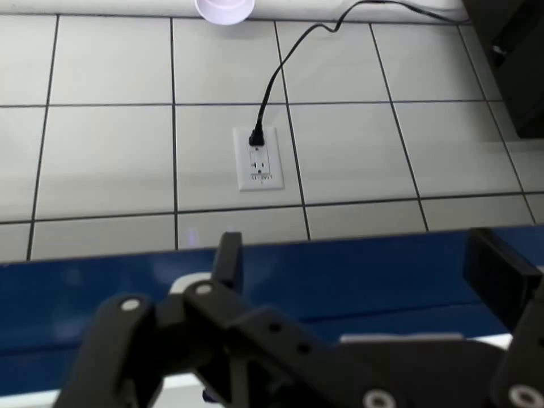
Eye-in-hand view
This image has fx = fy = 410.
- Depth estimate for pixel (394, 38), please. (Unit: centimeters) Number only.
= 85.0
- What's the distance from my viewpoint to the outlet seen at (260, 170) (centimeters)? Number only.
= 67.9
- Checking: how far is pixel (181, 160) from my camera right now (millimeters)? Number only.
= 668
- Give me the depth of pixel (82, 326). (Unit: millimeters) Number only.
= 243
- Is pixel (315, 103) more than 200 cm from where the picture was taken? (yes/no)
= no
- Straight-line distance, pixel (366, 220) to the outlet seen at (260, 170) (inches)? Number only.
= 7.5
